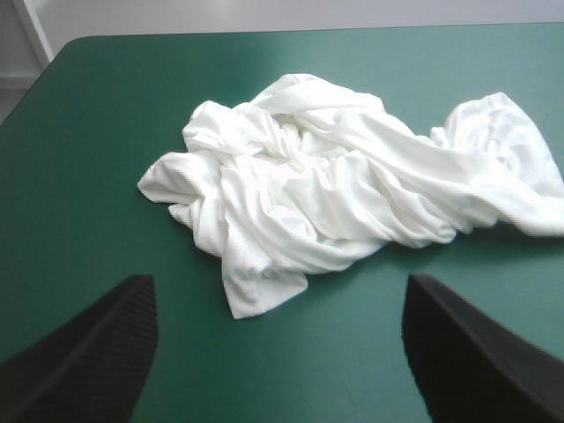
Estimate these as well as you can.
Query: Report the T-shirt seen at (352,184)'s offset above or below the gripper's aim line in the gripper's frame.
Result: It's 0.047 m down.
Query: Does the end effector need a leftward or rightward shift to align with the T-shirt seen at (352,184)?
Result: Right, no doubt.
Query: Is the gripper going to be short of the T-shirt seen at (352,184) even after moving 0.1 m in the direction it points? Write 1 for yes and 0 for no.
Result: 1
